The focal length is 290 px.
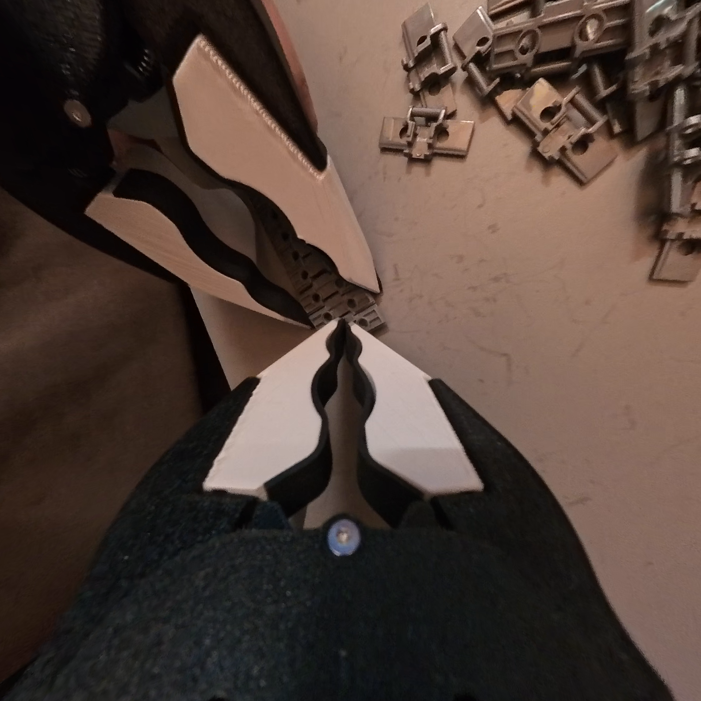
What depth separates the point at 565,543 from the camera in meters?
0.055

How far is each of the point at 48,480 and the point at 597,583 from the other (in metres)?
0.228

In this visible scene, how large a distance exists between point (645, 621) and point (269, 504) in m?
0.206

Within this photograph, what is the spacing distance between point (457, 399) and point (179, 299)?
0.640 ft

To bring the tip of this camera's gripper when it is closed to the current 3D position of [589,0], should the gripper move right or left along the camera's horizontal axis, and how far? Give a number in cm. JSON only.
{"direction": "right", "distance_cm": 7.0}

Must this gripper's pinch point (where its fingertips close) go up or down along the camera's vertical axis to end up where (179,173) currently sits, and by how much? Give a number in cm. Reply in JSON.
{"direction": "up", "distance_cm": 6.0}

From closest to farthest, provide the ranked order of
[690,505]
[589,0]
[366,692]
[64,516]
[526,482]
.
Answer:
[366,692], [526,482], [589,0], [690,505], [64,516]

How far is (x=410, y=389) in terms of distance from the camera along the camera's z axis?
92 mm

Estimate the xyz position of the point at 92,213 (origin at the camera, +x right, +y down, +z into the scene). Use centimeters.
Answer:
(-9.0, -4.8, 10.3)

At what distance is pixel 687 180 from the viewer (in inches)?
3.60

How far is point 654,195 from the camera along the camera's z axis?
10.2 centimetres

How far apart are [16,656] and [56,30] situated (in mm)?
271

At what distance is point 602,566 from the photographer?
0.471ft

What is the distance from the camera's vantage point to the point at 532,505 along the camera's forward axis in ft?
0.200

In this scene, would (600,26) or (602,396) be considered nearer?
(600,26)

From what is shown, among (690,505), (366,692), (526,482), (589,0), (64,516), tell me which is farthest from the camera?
(64,516)

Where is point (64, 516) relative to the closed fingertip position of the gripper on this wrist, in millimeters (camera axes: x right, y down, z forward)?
(-155, 104, 7)

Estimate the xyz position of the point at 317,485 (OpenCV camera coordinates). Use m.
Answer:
(-0.008, 0.033, 0.072)

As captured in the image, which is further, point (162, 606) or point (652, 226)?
point (652, 226)

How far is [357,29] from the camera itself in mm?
123

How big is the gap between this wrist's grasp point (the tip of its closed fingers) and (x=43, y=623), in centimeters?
23.0

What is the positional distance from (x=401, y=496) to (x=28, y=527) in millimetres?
202

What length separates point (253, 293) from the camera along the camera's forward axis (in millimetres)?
137

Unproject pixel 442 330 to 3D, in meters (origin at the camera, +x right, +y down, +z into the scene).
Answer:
(0.045, -0.010, 0.144)

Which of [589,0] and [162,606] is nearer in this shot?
[162,606]

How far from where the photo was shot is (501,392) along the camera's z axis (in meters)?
0.141

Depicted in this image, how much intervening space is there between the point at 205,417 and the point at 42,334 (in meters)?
0.153
